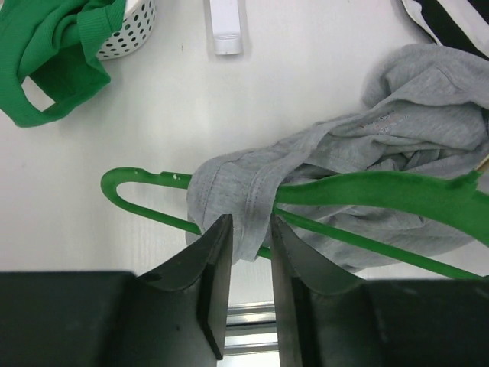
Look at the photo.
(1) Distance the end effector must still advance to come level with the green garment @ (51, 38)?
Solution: Approximately 5.5 inches.
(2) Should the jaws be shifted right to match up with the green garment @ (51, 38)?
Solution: No.
